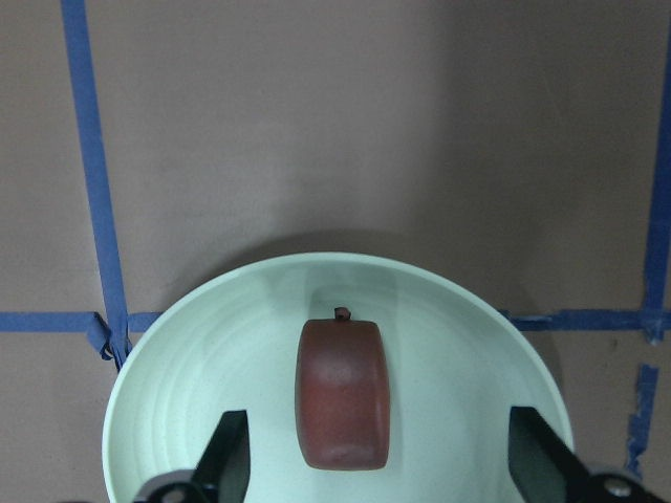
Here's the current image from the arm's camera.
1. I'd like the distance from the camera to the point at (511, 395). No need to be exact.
I'd say 20 cm.
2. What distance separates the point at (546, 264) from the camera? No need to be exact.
20 cm or so.
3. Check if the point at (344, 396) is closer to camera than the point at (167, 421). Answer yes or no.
Yes
